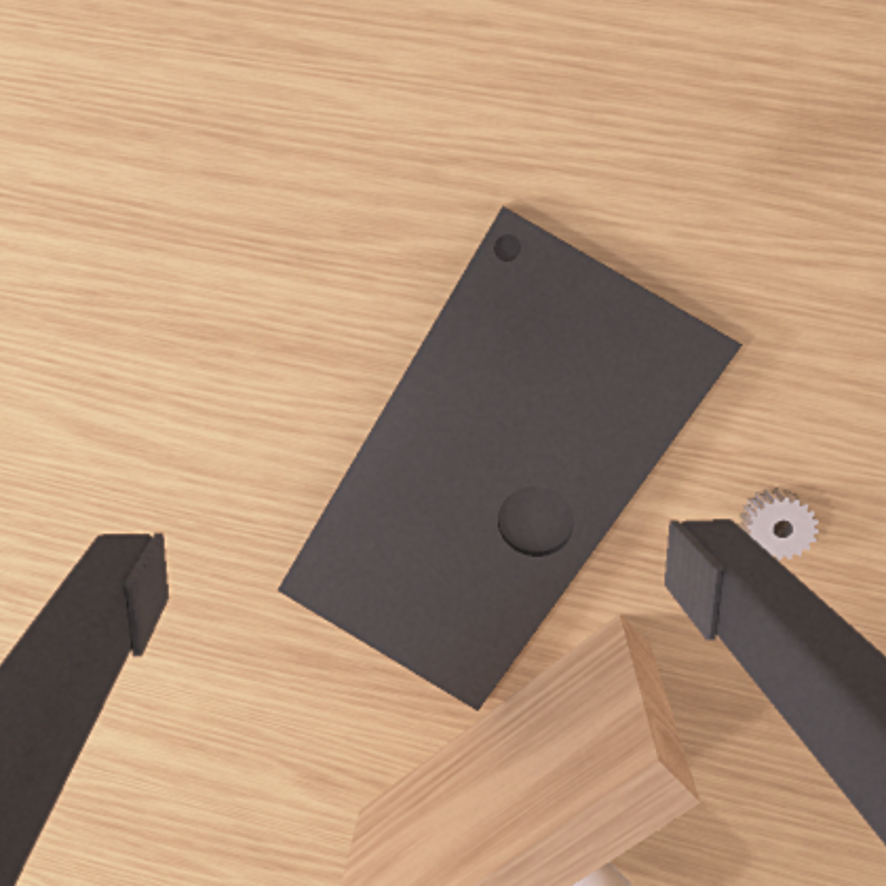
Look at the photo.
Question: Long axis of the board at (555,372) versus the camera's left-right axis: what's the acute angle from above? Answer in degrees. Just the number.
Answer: 60

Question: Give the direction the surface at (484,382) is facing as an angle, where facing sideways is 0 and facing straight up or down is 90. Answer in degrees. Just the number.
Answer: 90

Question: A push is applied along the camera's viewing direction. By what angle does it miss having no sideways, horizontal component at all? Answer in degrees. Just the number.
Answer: 18

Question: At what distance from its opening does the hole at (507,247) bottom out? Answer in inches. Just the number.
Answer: 0.2

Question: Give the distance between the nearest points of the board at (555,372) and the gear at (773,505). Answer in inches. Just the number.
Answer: 1.7

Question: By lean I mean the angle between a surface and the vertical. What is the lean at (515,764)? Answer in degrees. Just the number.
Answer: 0

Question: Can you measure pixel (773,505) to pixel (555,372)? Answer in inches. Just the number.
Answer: 4.2

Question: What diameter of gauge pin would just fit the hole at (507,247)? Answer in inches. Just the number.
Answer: 0.4

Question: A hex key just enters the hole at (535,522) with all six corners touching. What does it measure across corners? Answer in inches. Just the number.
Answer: 1.3

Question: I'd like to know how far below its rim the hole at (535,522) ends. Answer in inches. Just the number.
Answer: 0.2

